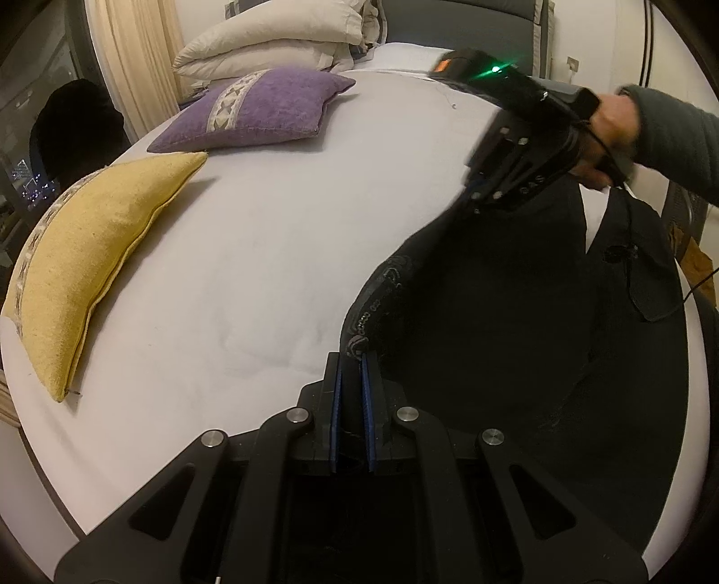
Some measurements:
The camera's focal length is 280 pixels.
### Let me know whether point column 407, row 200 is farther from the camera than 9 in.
yes

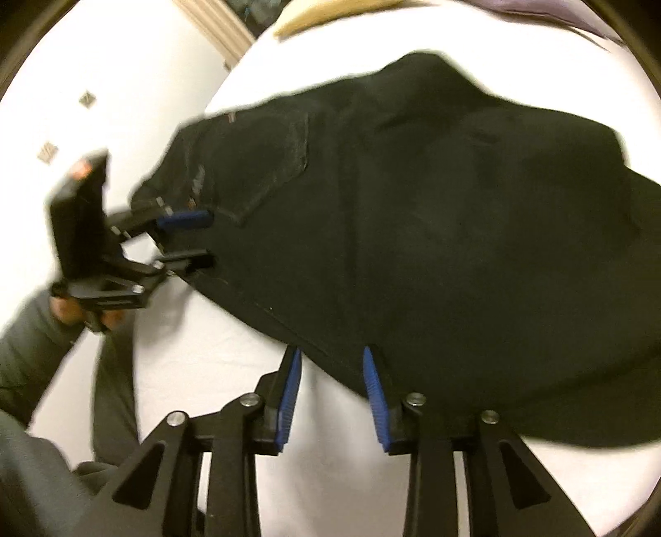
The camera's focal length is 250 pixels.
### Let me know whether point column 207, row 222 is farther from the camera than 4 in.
yes

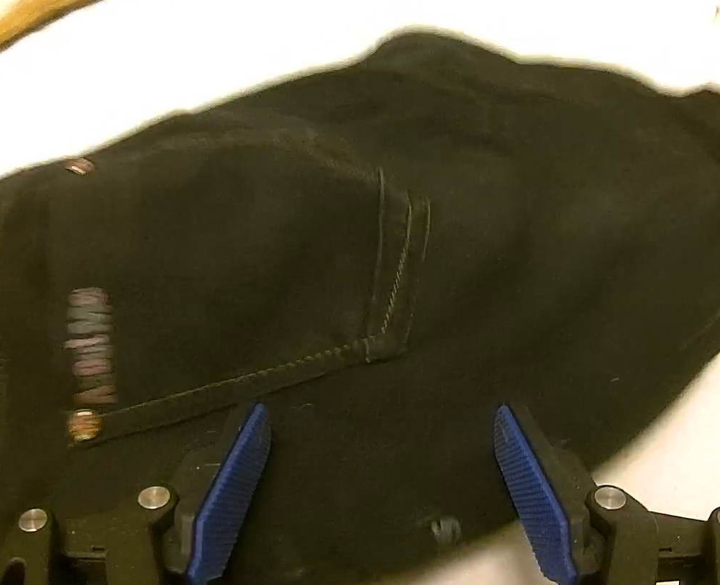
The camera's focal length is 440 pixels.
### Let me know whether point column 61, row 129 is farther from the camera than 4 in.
yes

